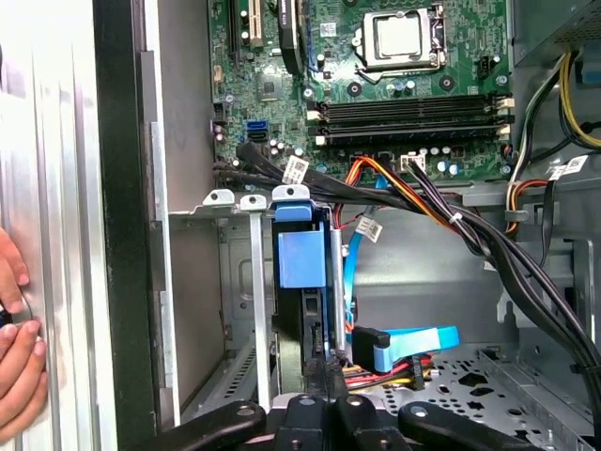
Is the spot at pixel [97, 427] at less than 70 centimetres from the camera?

Yes

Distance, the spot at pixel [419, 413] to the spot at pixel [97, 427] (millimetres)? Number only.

360

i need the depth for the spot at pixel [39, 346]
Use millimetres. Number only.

348

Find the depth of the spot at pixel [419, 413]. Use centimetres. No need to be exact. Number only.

11

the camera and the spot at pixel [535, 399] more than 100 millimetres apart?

Yes

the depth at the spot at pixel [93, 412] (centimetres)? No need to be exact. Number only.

35

